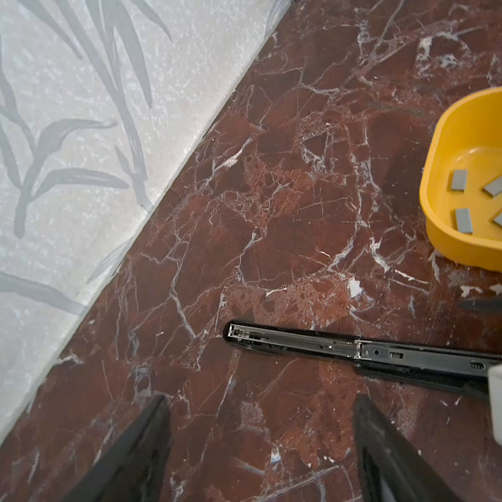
- the staples at (499, 184) left/right from fingers: 24.7 cm right.
- gripper approach distance the staples at (499, 184): 22.0 cm.
